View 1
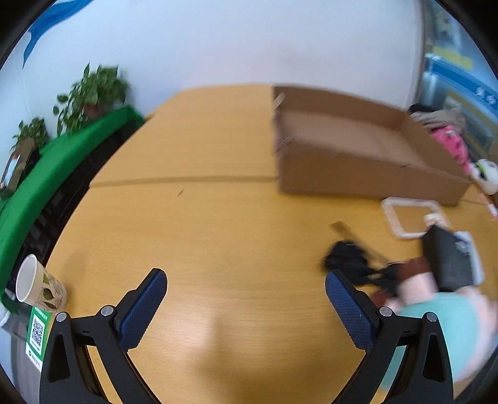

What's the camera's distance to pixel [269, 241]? 0.217 metres
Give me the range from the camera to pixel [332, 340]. 0.138 metres
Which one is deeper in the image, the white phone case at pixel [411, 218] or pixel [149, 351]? the white phone case at pixel [411, 218]
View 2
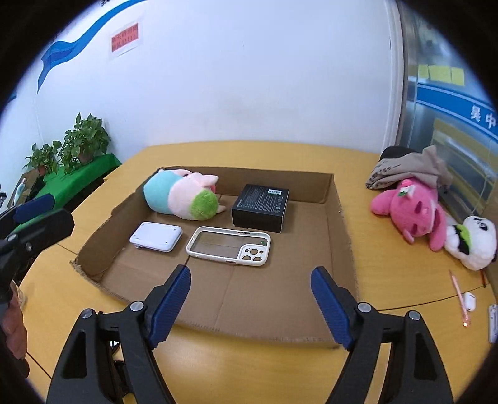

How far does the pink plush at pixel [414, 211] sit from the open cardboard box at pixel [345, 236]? 0.218 metres
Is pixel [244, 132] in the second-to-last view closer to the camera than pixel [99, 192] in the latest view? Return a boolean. true
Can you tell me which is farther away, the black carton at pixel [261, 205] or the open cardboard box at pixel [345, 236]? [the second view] the black carton
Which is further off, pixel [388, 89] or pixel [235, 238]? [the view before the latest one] pixel [388, 89]
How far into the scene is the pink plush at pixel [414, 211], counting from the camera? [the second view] 0.298 metres
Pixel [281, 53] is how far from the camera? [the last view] 0.600 metres
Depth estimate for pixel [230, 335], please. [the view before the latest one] 0.151 metres
